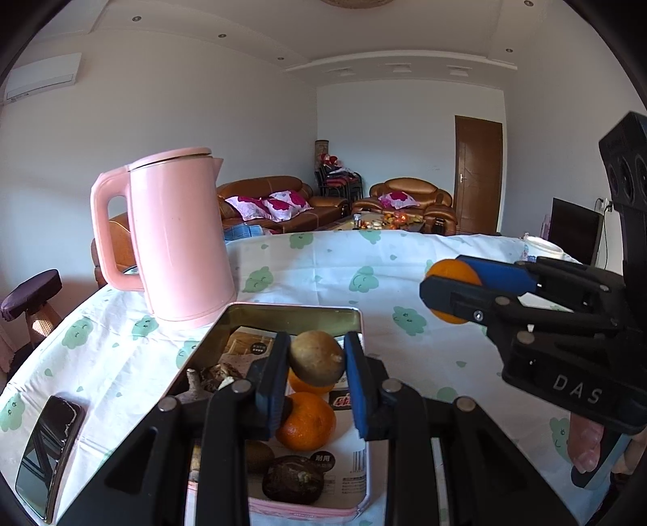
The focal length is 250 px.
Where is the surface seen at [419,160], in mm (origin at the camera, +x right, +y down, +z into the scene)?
(1772, -2004, 3685)

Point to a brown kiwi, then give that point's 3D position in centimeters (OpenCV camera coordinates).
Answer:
(316, 356), at (0.0, 3.4, 10.1)

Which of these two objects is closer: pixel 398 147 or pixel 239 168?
pixel 239 168

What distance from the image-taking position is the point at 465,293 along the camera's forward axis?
10.1cm

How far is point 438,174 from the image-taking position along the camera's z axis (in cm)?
362.1

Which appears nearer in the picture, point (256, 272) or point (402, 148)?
point (256, 272)

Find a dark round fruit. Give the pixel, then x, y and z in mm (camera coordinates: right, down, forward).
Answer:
[292, 479], at (-14, 123, 113)

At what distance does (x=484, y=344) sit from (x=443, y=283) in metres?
0.21

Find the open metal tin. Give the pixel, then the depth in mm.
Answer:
(291, 310), 267 mm

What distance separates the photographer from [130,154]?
5.306ft

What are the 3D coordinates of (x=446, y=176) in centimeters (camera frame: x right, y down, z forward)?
(221.9, -171.5, 357.4)

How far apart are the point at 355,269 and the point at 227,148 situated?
117.44 inches

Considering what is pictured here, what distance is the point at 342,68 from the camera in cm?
301.6

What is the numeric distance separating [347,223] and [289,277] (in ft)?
5.95

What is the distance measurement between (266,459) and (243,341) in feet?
0.51

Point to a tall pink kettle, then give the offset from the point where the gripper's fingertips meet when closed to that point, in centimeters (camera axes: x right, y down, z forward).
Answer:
(177, 239), offset (-16.9, -8.0, 13.5)

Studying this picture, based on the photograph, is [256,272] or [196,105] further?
[196,105]

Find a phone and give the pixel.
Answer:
[48,449]

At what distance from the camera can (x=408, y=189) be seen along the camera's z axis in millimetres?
3534

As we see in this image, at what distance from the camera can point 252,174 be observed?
123.19 inches

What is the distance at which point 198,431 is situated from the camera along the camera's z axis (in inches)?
2.44

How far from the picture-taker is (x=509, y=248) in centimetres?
44.6
